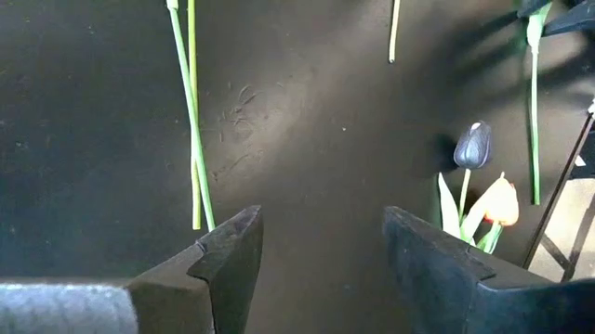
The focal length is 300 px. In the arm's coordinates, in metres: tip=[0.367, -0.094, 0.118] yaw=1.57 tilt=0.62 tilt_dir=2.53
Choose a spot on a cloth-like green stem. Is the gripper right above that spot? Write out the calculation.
Cloth-like green stem: at (197, 157)
Going straight down, the gripper lands at: (251, 218)
Error right in the image ≈ -0.040 m
Error up in the image ≈ 0.042 m
Image right, in the arm's axes = (cos(yaw), sin(yaw)) = (cos(1.57), sin(1.57)) = (0.001, 1.000)
Image up, in the arm's axes = (-sin(yaw), cos(yaw)) = (-1.000, 0.001)
Move = error right × image right + error up × image up = -0.040 × (0.001, 1.000) + 0.042 × (-1.000, 0.001) = (-0.042, -0.040) m
Target = tip + move = (0.367, -0.094) + (-0.042, -0.040) = (0.325, -0.134) m
Distance to move = √((-0.042)² + (-0.040)²) = 0.058 m
Lined up (within 0.02 m)? 0.058 ≥ 0.02, so no
